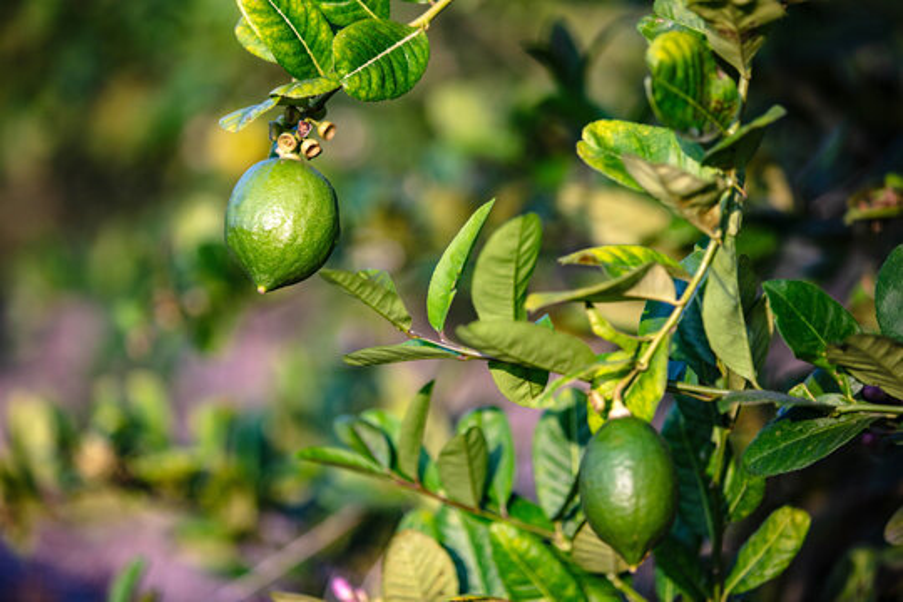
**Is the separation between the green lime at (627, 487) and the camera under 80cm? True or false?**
True

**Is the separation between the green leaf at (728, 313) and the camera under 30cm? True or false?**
False

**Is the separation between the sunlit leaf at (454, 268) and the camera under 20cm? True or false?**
False

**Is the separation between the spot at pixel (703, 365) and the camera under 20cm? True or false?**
False

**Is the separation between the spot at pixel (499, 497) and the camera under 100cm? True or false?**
True

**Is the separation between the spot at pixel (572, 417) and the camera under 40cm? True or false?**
False

